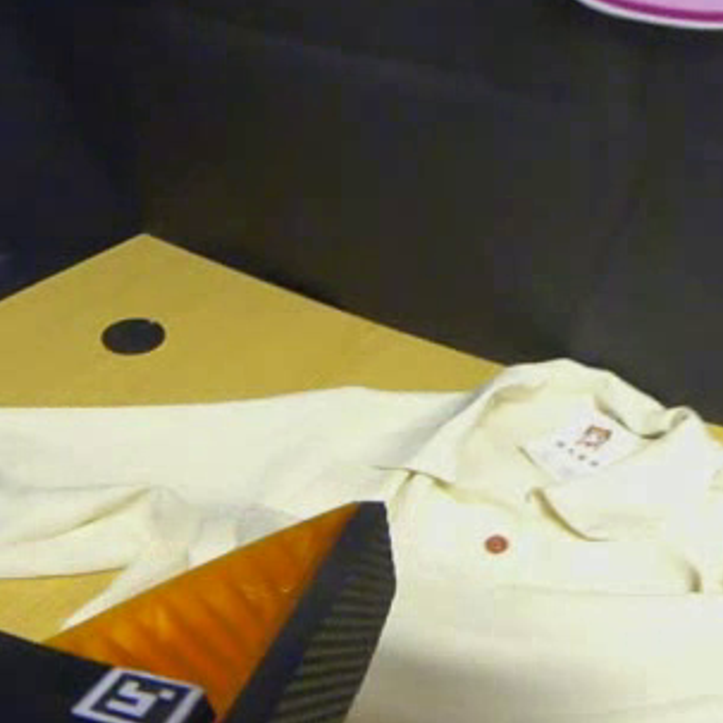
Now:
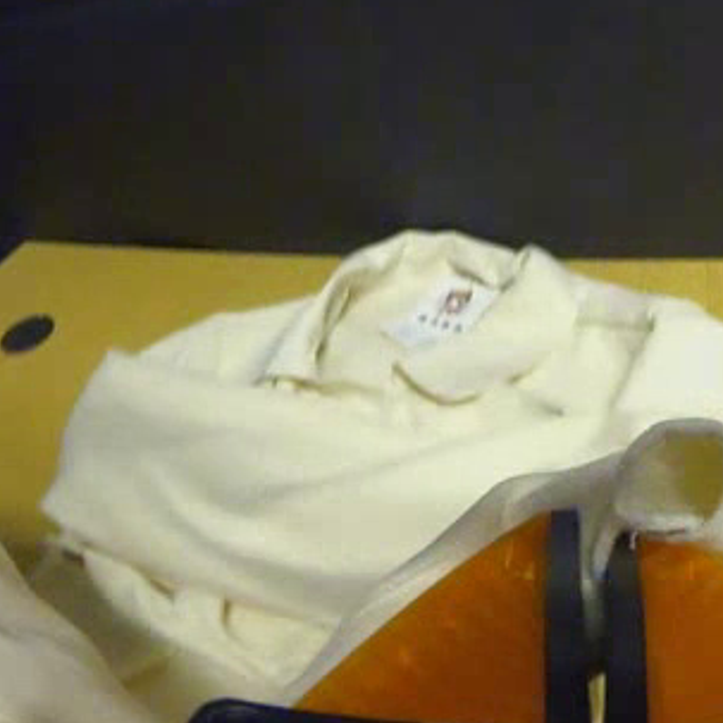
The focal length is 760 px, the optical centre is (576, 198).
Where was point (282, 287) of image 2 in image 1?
[422, 374]
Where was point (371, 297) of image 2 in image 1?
[510, 409]
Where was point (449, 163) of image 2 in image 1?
[629, 308]
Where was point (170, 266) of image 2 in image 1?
[301, 312]
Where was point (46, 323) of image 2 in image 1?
[156, 331]
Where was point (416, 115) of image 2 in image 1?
[627, 259]
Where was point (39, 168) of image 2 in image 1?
[200, 177]
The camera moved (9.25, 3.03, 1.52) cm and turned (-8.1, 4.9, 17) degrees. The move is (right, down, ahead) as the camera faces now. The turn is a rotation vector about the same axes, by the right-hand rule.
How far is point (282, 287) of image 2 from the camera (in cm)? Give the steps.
In image 1: (422, 374)
Lens distortion: too large to triangulate
Estimated depth ~ 53.4 cm
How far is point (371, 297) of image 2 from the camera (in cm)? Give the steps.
In image 1: (510, 409)
Lens distortion: too large to triangulate
Estimated depth ~ 50.2 cm
